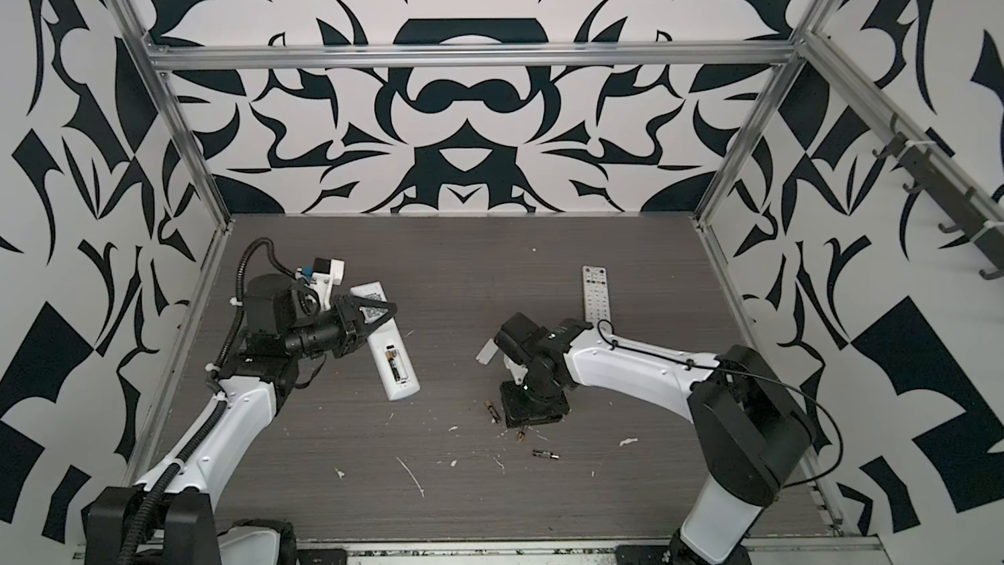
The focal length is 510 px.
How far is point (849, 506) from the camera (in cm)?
84.0
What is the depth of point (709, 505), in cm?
58.2
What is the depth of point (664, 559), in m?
0.758
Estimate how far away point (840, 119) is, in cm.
86.5
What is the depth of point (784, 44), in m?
0.945
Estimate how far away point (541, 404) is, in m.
0.770
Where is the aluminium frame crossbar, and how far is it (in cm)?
(158, 56), 93.9 cm
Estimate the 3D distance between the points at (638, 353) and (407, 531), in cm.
47.2
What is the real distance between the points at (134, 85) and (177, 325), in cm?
48.4
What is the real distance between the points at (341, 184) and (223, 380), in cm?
69.5
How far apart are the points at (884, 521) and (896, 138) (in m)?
0.567
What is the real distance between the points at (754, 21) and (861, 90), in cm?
23.4
